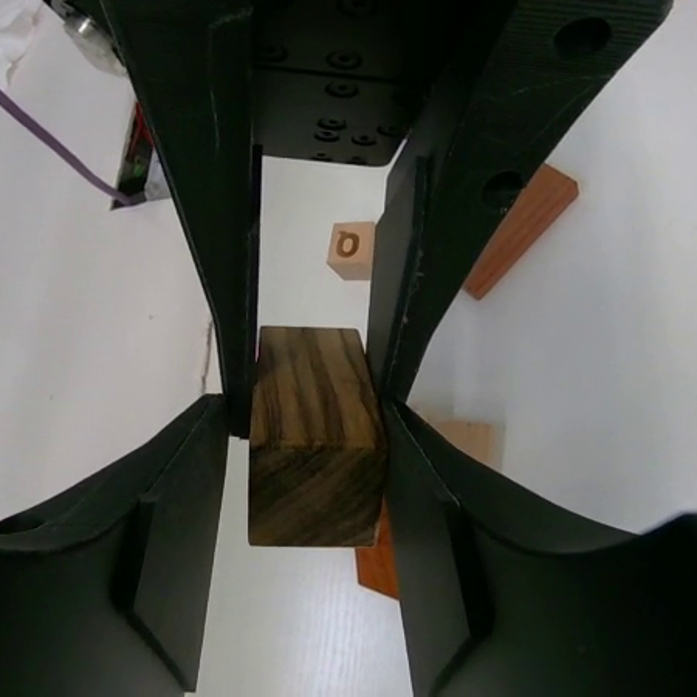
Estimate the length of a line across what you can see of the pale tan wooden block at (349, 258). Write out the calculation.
Real size ≈ 3.7 cm
Edge pixels: (348, 279), (352, 224)
Size in the image = √((352 − 348)² + (279 − 224)²) = 55 px
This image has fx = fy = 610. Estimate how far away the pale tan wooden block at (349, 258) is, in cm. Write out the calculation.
Distance from the camera = focal length × real size ÷ size in the image = 610 × 3.7 ÷ 55 = 41.0 cm
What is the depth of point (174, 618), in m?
0.101
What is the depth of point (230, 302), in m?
0.132
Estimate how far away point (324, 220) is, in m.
0.446
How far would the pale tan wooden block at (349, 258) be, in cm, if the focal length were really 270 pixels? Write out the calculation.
Distance from the camera = focal length × real size ÷ size in the image = 270 × 3.7 ÷ 55 = 18.2 cm
